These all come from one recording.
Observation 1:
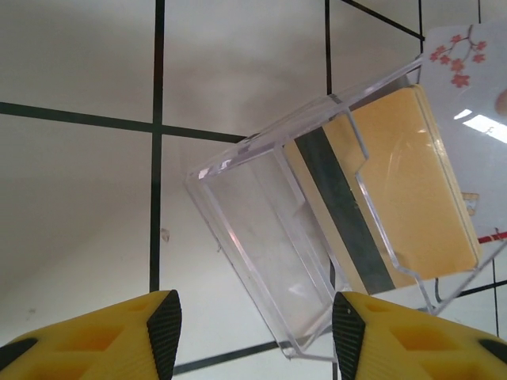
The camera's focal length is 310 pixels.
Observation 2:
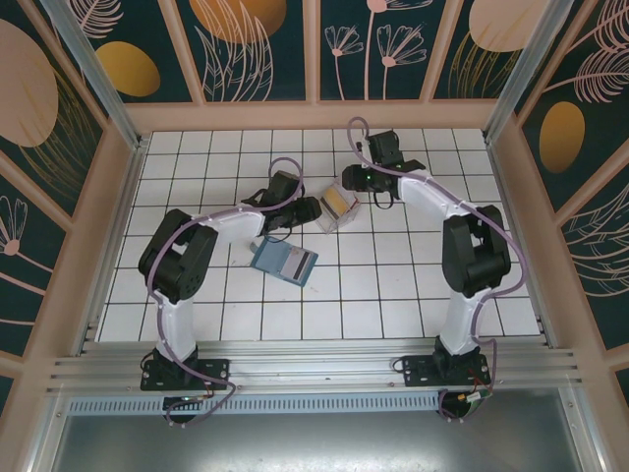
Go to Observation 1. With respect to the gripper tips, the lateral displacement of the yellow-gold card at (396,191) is 5.9cm to the right.
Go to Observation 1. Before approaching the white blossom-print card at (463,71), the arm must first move 8.4cm to the right and 6.0cm up.
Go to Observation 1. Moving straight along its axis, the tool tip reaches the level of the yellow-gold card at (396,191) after 4.8cm.
